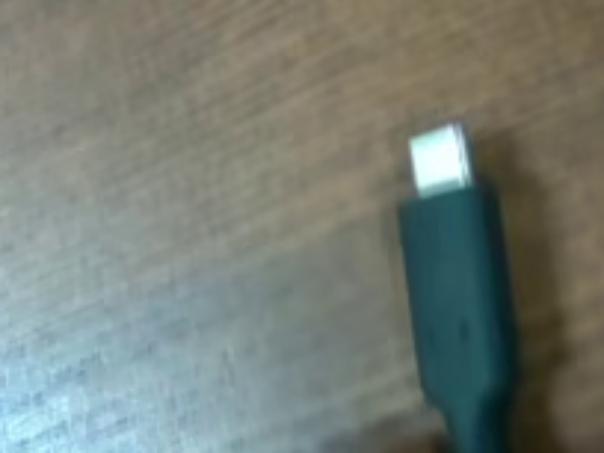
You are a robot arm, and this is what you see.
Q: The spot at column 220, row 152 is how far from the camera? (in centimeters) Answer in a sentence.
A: The camera is separated from the spot at column 220, row 152 by 12.4 cm.
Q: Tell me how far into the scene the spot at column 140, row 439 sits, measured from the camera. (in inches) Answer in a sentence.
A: From the viewpoint of this photo, the spot at column 140, row 439 is 4.9 in away.
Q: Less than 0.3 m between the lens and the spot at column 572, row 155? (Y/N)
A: Y
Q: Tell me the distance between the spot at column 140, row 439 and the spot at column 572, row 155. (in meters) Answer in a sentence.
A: The straight-line distance between the spot at column 140, row 439 and the spot at column 572, row 155 is 0.063 m.
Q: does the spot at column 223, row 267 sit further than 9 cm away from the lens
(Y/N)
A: Y
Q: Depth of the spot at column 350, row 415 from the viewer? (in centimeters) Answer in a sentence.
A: The spot at column 350, row 415 has a depth from the camera of 11.3 cm.
